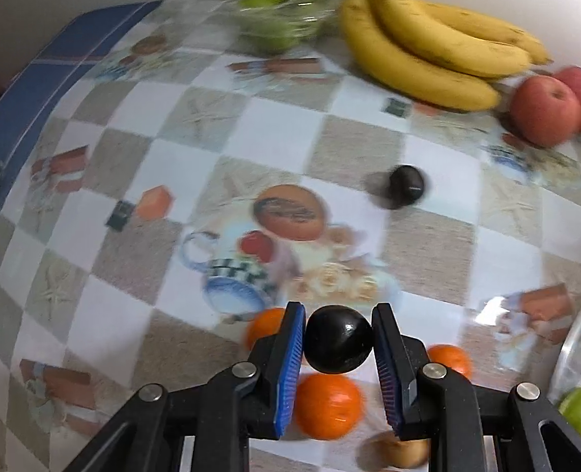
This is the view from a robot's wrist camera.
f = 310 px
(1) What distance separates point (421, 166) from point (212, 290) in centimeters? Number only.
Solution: 17.6
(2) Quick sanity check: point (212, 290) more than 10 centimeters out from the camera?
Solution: Yep
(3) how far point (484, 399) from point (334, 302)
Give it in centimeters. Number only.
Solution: 13.2
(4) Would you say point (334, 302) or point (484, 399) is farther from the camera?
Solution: point (334, 302)
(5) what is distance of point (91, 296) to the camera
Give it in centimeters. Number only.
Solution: 20.1
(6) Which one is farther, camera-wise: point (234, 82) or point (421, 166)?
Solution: point (234, 82)
